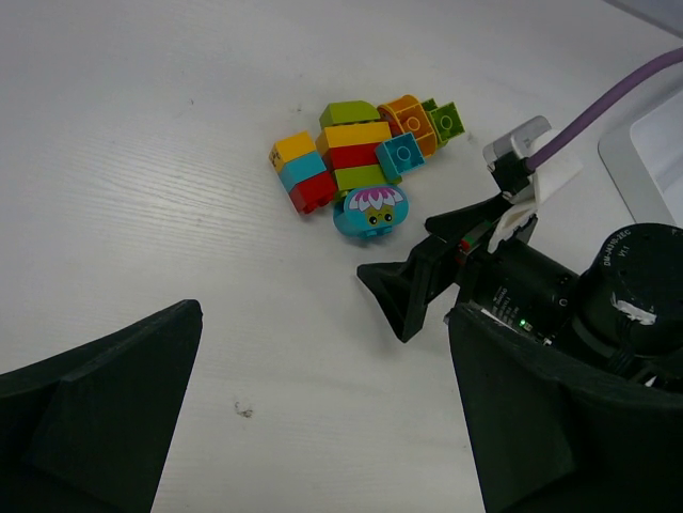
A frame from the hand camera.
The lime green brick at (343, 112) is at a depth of thirty-six centimetres.
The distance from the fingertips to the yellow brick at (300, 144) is twenty-three centimetres.
